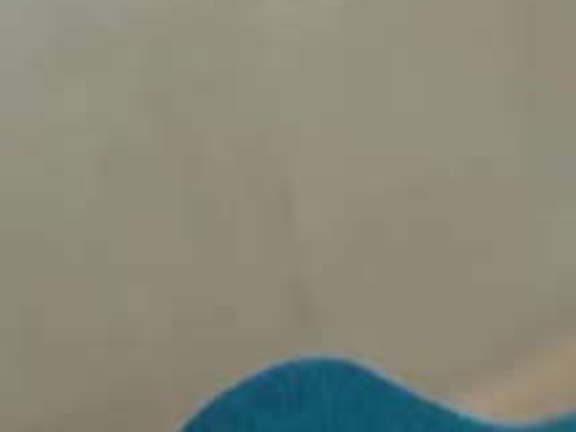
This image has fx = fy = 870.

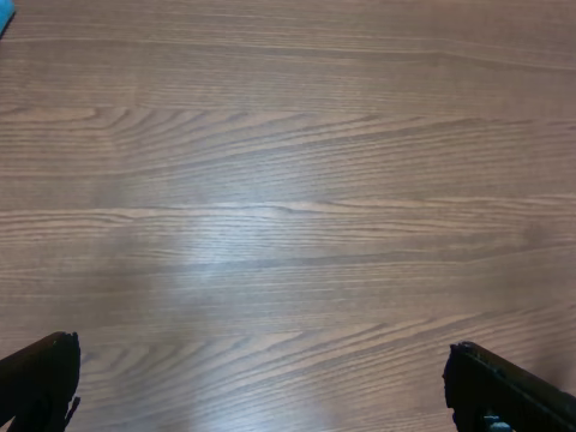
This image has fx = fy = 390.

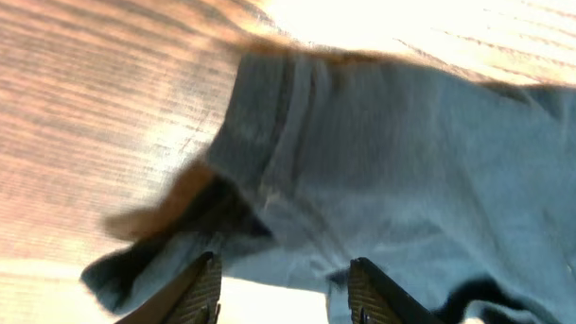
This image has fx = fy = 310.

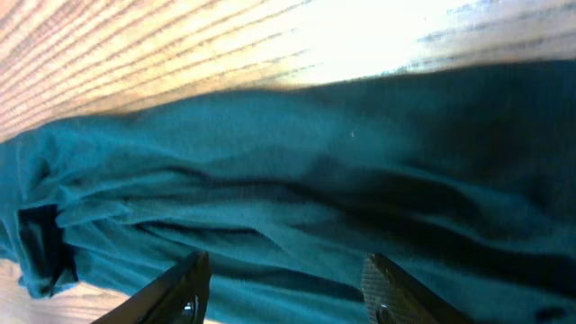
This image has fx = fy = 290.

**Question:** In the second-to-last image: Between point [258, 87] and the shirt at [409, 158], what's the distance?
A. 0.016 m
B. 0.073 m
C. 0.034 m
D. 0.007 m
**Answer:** B

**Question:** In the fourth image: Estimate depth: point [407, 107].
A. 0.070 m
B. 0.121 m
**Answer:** B

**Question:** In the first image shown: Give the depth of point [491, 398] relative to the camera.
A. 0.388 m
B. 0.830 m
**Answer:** B

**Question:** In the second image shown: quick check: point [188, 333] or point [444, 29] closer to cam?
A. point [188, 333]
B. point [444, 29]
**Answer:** A

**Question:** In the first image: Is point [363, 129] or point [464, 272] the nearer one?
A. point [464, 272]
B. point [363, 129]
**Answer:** B

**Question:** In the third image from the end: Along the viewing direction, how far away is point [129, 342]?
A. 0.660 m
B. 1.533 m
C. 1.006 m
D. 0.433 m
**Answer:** D

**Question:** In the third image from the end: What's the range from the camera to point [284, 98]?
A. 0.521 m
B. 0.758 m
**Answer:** A

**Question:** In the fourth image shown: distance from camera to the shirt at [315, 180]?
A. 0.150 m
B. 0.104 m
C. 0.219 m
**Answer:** A

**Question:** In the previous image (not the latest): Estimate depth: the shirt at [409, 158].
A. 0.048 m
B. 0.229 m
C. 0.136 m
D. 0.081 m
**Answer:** C

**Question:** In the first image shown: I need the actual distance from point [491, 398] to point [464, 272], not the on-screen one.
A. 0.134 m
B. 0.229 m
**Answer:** A

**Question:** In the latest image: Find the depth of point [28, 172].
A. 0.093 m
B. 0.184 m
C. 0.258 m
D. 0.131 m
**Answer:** C

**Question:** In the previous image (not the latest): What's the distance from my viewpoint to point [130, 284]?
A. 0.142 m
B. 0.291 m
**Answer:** A

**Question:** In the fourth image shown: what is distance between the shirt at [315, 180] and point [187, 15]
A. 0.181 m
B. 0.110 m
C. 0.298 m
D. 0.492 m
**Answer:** B

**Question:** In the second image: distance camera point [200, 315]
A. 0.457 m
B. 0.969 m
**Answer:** A

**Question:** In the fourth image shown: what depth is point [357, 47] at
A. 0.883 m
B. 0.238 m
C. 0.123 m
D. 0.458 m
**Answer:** C

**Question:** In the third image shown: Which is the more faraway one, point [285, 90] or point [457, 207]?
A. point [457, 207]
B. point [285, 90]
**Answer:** A

